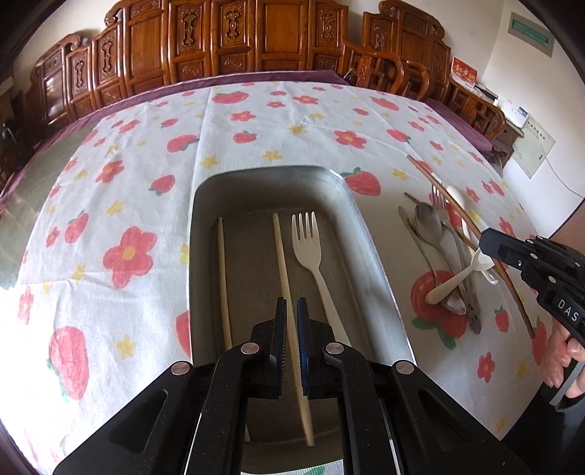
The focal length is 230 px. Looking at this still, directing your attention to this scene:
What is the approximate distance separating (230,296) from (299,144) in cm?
23.2

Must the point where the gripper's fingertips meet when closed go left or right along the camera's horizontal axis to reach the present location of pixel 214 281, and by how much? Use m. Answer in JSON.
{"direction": "left", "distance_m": 0.063}

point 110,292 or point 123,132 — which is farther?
point 123,132

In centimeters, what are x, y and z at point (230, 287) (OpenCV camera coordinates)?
(-5.0, 3.2, 17.7)

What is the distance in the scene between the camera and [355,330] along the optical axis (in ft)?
0.55

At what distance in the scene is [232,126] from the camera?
1.035ft

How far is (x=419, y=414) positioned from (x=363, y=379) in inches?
0.93

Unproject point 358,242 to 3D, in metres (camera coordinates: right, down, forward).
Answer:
(0.051, -0.005, 0.167)

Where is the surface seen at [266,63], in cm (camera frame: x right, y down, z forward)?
(-12.9, -94.0, 85.0)

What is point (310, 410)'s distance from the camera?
0.13 m

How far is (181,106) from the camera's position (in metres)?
0.37

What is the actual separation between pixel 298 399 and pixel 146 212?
23.9cm

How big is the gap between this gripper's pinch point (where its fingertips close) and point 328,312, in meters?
0.05

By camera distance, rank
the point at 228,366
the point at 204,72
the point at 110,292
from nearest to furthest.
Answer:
the point at 228,366 < the point at 110,292 < the point at 204,72

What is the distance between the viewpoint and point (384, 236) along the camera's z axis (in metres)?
0.22

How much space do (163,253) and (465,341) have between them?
1.026 feet

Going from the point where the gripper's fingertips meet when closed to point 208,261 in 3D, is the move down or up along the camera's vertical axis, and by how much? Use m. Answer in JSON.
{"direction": "up", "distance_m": 0.024}

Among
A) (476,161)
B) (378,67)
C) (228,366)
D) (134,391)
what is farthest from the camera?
(378,67)

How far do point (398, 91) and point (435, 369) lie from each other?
0.84m

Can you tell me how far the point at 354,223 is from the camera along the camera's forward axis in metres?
0.17

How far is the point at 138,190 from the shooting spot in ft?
0.76

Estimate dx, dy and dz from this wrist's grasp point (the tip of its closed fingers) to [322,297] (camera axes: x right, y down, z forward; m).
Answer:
(0.024, 0.004, 0.043)

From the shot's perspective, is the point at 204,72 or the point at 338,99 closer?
the point at 338,99

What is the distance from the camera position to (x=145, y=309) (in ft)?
0.52

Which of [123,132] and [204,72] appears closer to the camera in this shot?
[123,132]

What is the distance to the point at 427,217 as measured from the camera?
226mm

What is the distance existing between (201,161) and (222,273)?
0.17 meters
